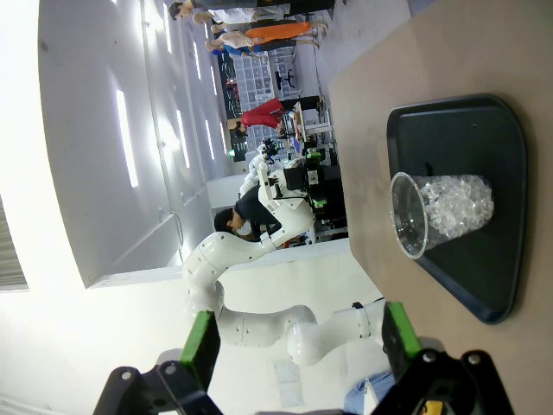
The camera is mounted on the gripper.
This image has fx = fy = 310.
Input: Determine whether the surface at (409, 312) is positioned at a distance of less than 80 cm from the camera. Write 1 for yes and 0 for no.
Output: 1
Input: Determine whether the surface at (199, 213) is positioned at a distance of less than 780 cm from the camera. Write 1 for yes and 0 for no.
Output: 1
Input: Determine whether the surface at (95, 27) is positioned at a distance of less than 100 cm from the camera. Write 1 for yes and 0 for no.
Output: 0
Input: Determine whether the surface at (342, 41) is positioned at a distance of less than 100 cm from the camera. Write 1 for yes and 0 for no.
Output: 0
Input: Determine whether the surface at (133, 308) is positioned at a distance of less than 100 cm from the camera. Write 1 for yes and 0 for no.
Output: 0
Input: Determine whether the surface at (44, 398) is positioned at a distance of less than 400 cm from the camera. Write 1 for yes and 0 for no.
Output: 1
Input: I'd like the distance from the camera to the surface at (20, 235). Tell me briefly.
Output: Around 186 cm.
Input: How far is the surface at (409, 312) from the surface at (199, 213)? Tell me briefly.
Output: About 527 cm, straight-line.
